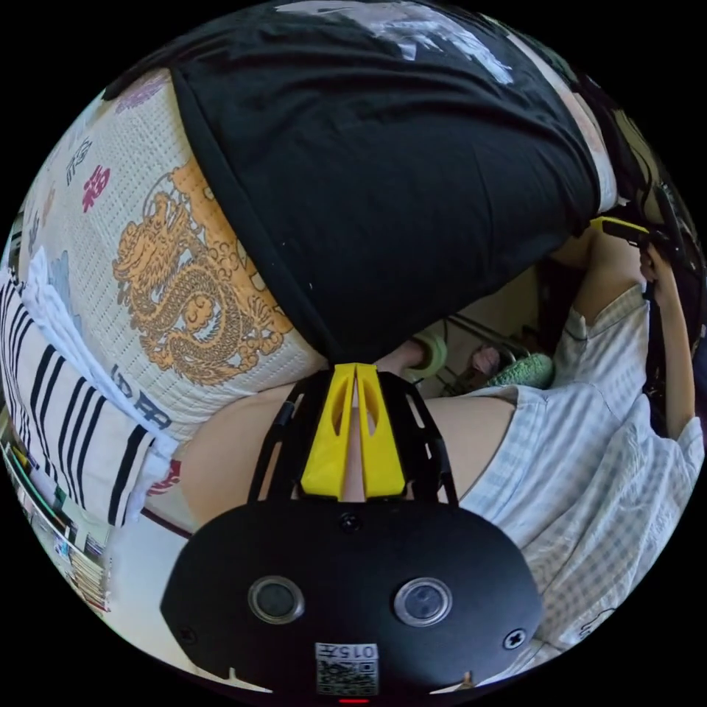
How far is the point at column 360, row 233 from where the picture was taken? Its depth is about 0.107 m.
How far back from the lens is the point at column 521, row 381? The point at column 521, row 381 sits about 0.196 m away.
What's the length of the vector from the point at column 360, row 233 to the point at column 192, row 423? 0.211 m or so.
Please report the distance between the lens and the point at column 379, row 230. Estimated at 0.108 m.
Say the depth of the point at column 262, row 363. 0.144 m.
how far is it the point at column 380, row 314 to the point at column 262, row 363 Close to 0.093 m.
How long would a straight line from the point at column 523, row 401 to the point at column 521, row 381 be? Straight line: 0.058 m.
